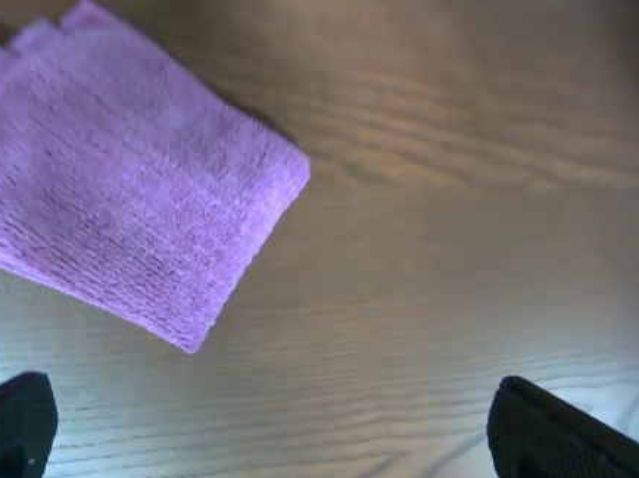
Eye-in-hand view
vertical error from the gripper axis to the cloth at pixel (93, 171), wrist view: up by 5 mm
the cloth at pixel (93, 171) left/right of gripper: left
the cloth at pixel (93, 171) distance along gripper axis: 124 mm
